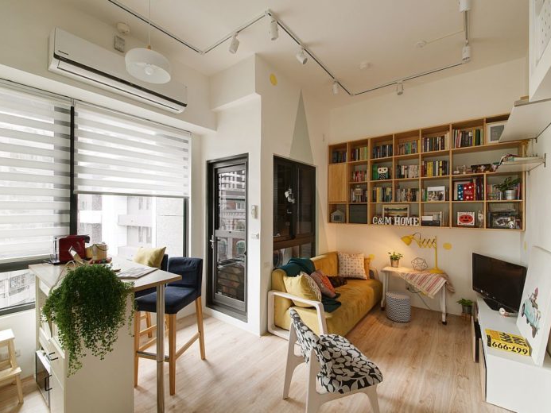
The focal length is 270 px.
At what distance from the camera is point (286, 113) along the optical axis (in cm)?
355

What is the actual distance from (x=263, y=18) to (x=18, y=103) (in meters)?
2.30

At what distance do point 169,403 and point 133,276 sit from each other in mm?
1056

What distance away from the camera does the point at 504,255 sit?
3.23 m

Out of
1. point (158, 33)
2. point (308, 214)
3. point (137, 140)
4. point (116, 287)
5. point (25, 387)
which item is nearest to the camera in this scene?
point (116, 287)

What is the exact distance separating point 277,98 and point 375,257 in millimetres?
2785

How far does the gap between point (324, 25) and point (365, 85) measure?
144cm

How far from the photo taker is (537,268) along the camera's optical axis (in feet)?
7.13

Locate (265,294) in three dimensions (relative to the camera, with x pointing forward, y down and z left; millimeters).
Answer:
(3174, 1042, 120)

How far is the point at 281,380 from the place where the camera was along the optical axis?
232 centimetres

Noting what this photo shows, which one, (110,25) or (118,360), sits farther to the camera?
(110,25)

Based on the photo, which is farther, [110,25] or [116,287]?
[110,25]

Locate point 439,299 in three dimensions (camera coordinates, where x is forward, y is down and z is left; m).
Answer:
(3.67, 1.29, -2.28)

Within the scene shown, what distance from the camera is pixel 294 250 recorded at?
12.6ft

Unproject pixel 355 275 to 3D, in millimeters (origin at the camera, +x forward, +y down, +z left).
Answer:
(3999, 1034, -1211)

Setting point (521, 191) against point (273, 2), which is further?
point (521, 191)

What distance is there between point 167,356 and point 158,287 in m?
0.84

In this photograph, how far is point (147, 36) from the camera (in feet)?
9.14

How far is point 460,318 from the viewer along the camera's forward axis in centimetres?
346

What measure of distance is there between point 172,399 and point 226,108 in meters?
3.12

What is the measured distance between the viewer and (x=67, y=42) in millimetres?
2229

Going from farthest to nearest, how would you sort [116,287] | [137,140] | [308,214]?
[308,214], [137,140], [116,287]

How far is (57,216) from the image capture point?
2.58 metres
